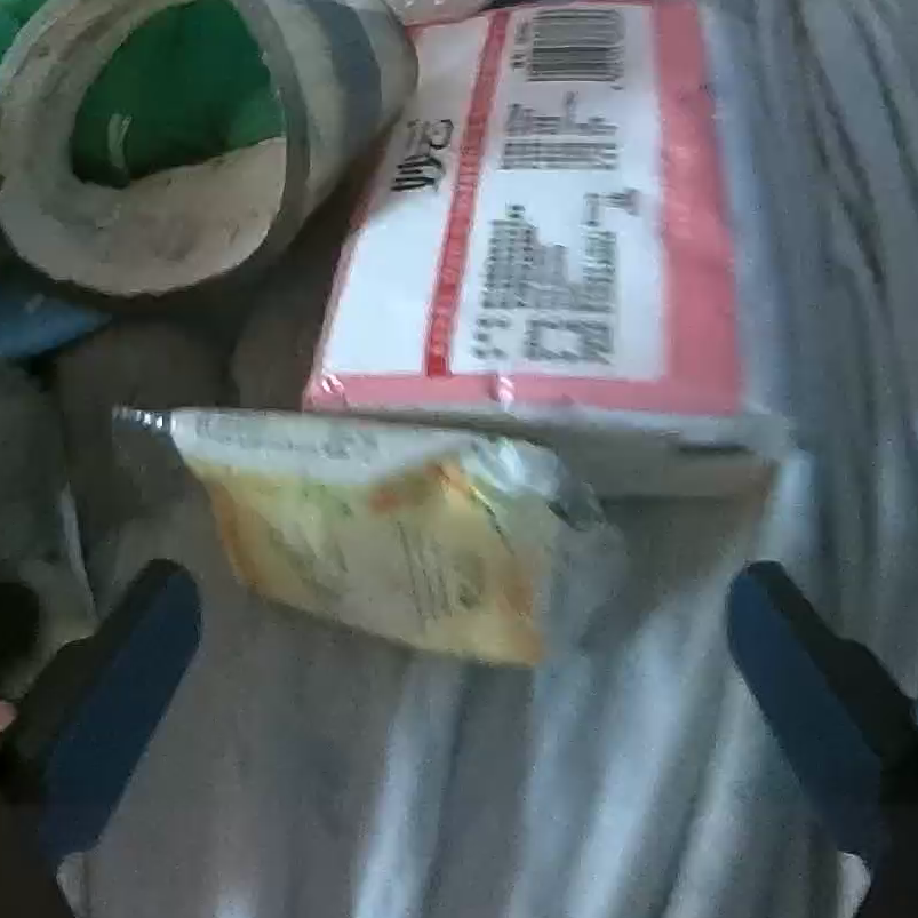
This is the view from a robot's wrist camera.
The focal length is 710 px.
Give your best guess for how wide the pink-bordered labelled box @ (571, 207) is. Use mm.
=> The pink-bordered labelled box @ (571, 207): about 71mm.
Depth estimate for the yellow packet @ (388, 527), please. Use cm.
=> 12.1cm from the camera.
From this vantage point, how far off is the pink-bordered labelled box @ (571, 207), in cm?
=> Estimated at 12.8cm.
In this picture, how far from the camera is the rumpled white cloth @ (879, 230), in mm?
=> The camera is 157mm from the rumpled white cloth @ (879, 230).
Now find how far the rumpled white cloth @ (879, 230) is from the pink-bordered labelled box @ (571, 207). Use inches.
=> Somewhere around 3.6in.
